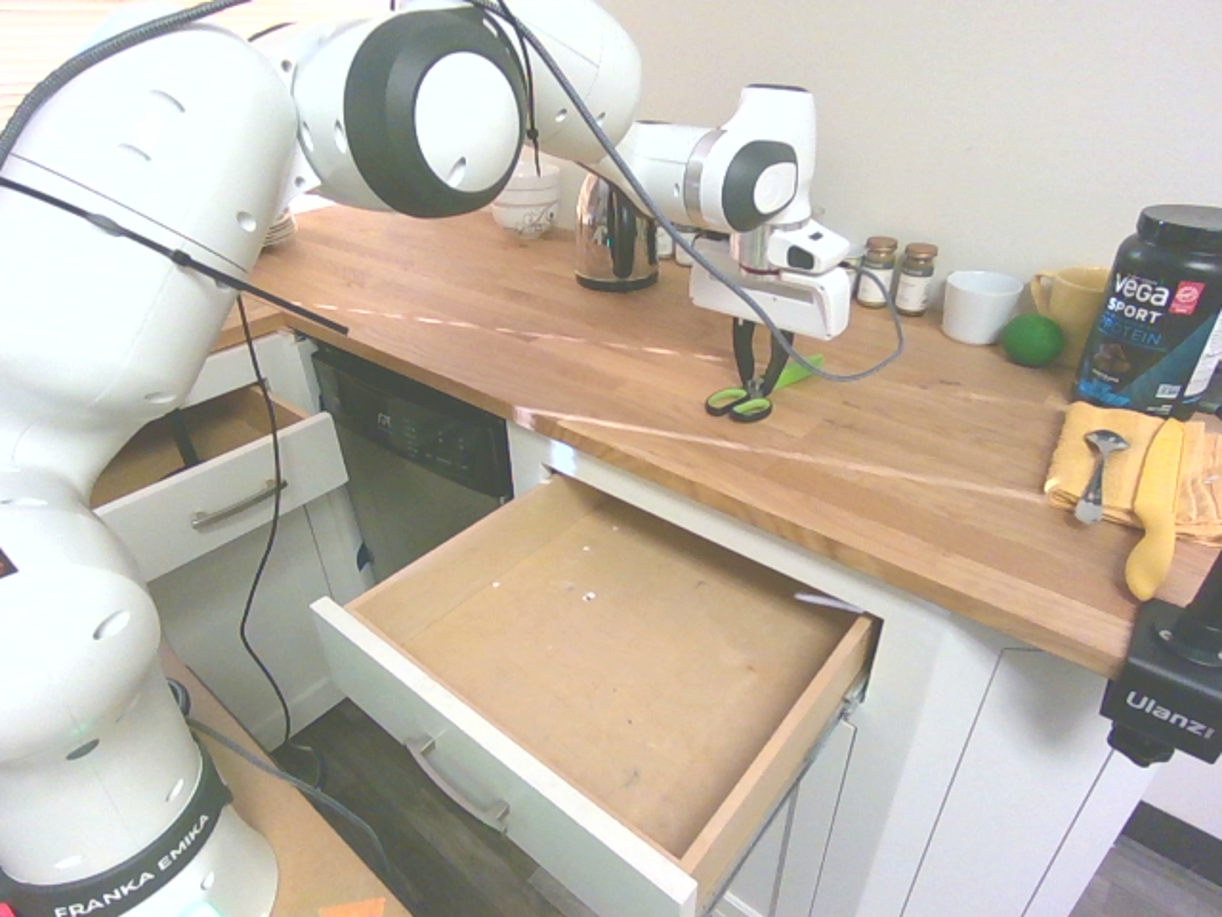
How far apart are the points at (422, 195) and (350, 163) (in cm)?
4.6
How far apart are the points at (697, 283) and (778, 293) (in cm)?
11.2
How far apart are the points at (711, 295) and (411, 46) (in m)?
0.58
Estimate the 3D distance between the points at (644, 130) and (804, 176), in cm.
17.1
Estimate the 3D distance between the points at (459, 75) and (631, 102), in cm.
20.3
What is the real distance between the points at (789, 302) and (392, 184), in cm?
54.2
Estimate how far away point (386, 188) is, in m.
0.40
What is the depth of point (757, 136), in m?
0.70
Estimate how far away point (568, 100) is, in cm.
50.4
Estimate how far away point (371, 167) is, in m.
0.39
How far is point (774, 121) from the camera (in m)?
0.72
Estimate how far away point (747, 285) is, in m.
0.86
